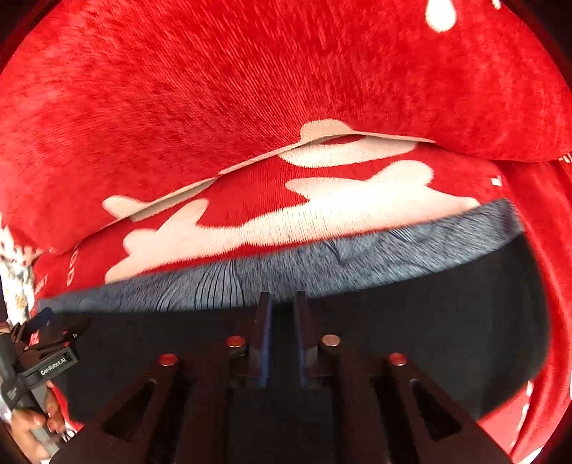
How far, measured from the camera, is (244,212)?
0.168 m

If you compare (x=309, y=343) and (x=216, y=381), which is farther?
(x=309, y=343)

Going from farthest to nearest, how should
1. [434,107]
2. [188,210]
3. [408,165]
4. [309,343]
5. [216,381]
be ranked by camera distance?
[188,210]
[408,165]
[434,107]
[309,343]
[216,381]

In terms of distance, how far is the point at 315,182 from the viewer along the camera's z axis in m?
0.159

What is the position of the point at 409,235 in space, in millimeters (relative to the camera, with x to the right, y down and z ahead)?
(87, -6, 133)

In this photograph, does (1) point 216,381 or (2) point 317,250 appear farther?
(2) point 317,250

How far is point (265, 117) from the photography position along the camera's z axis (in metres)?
0.122

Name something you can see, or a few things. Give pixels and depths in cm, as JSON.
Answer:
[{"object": "red blanket", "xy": [214, 89], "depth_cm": 9.6}]

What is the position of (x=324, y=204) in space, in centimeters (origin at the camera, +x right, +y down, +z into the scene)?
(3.0, -2.7, 15.2)

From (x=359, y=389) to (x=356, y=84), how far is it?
0.485ft

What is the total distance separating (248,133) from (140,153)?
0.272 feet

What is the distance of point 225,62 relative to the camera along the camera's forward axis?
3.23 inches

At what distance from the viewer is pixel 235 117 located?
4.69 inches

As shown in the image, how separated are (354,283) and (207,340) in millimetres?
107

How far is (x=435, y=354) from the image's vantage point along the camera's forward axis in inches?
3.90

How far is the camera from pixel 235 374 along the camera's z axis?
68mm

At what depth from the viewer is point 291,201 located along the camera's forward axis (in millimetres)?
159

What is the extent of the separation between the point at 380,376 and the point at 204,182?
197 mm
